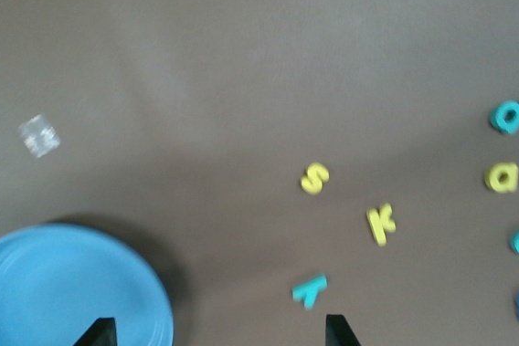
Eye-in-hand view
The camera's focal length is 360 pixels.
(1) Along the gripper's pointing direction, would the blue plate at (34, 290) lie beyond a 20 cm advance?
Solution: No.
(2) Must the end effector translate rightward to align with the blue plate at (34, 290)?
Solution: No.
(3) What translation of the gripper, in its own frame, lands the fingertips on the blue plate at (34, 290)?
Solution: 19.1 cm left, 5.0 cm down, 16.7 cm forward.
